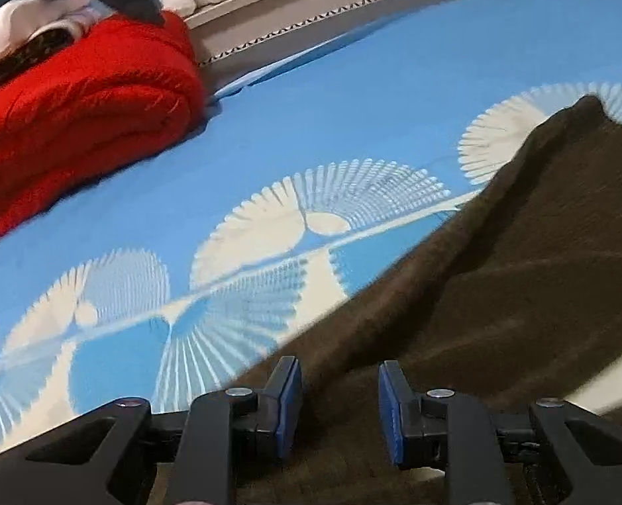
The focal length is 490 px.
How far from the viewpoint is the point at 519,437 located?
0.264 ft

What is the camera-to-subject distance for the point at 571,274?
31.8 centimetres

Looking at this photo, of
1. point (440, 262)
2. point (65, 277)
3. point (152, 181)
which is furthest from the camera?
point (152, 181)

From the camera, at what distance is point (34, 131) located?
30.95 inches

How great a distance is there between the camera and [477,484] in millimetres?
62

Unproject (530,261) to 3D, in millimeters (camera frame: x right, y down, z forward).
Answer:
(164, 7, 347)

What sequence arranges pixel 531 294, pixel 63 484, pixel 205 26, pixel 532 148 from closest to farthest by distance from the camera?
pixel 63 484
pixel 531 294
pixel 532 148
pixel 205 26

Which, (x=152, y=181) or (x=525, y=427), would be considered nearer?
(x=525, y=427)

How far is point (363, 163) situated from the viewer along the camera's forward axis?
577 mm

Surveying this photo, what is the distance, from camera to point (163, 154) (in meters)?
0.868

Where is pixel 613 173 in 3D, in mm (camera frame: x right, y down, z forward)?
(277, -74, 393)

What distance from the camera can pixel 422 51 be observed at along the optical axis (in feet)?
2.599

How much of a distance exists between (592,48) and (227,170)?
564mm

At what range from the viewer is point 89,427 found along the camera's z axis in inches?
3.18

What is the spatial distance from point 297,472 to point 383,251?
0.722 feet

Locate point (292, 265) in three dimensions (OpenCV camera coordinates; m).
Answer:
(-0.018, 0.013, 0.479)

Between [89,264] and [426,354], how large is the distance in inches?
20.51

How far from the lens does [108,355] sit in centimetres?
48.2

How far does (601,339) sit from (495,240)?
127 mm

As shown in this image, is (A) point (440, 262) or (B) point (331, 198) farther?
(B) point (331, 198)

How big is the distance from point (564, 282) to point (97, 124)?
79.4cm

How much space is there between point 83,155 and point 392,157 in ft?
1.994

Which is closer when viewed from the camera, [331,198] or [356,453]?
[356,453]
